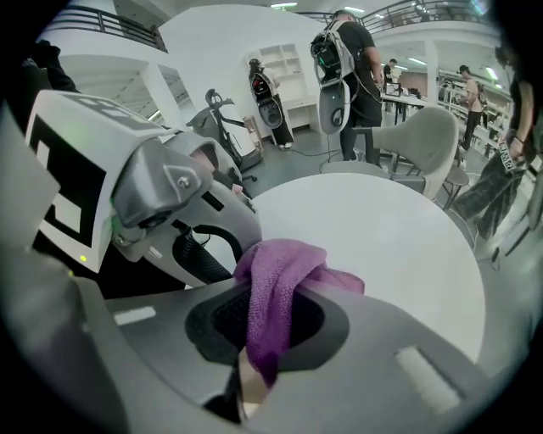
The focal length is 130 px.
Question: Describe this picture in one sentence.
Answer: A gripper holds a purple cloth by a round white table in a large, bright room, with a grey chair beside the table and several people in the background, some wearing large backpack-like gear.

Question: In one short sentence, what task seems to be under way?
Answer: It looks like a round white table is being wiped with a cloth.

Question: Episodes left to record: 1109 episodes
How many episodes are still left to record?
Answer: 1109 episodes

Question: Out of the cloth located at (276, 280) and the surface at (290, 95), which one is the farther away?
Answer: surface at (290, 95)

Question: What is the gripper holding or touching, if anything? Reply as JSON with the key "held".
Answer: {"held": "purple cloth"}

